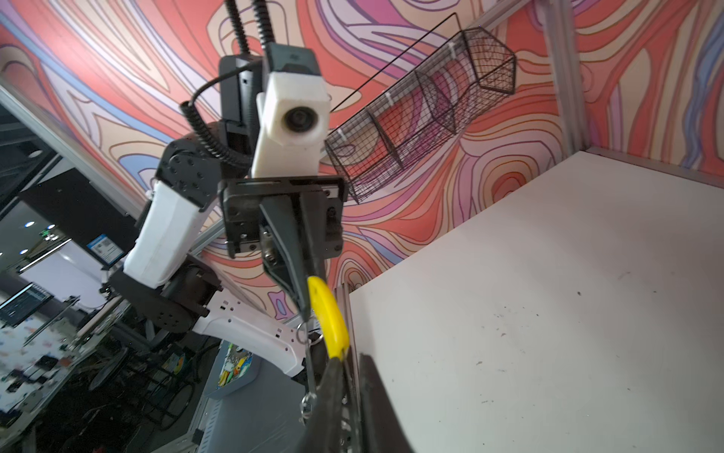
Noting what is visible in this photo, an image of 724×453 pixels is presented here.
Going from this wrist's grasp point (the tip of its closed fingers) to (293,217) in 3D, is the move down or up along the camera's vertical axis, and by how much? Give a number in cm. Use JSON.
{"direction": "up", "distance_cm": 5.6}

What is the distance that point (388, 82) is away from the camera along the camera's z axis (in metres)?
0.571

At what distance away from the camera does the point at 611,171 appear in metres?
0.552

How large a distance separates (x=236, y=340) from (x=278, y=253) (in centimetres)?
30.7

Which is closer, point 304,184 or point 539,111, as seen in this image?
point 304,184

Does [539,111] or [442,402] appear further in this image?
[539,111]

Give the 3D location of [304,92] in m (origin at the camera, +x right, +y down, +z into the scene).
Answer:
(-0.023, -0.067, 0.137)

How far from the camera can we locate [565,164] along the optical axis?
2.093 feet

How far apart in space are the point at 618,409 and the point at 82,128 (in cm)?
104.8

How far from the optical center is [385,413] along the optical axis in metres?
0.066

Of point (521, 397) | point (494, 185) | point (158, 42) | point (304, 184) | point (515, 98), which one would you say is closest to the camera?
point (304, 184)

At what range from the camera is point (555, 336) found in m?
0.402

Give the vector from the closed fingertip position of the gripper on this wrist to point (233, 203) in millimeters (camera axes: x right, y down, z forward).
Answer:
(-77, -65, 79)

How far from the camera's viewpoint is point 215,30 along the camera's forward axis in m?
0.509

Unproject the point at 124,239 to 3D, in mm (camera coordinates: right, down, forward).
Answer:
(-610, 34, 693)

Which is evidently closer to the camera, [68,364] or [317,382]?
[317,382]

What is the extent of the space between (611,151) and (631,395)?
535 millimetres

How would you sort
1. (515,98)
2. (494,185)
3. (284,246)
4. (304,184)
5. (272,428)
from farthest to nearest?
(494,185) > (515,98) > (272,428) > (304,184) > (284,246)

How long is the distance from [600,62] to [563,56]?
0.070 m

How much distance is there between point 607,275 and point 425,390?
1.169 feet

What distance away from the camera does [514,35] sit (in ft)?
1.855

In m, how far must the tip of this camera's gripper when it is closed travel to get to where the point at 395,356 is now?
0.500

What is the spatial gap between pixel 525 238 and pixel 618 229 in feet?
0.465

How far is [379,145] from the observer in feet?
2.085

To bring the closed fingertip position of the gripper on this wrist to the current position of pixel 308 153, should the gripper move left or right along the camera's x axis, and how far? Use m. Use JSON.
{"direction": "left", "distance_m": 0.028}

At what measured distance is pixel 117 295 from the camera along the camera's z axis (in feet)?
1.128

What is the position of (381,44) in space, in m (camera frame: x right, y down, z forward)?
(0.073, -0.365, 0.544)
